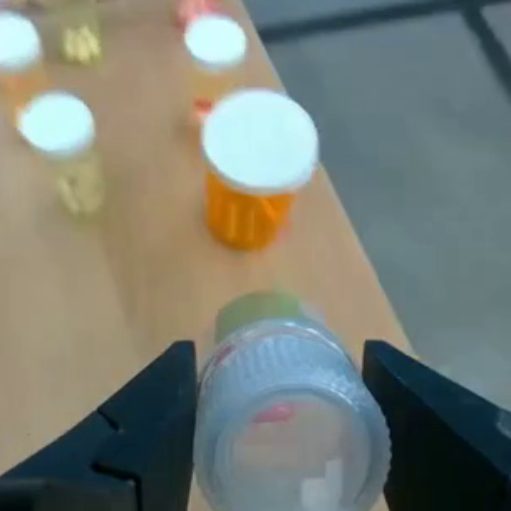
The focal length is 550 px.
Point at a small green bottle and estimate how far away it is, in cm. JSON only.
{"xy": [285, 431], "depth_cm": 8.3}
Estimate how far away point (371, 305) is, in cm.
25.8
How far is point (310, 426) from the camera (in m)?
0.083
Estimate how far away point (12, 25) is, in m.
0.222
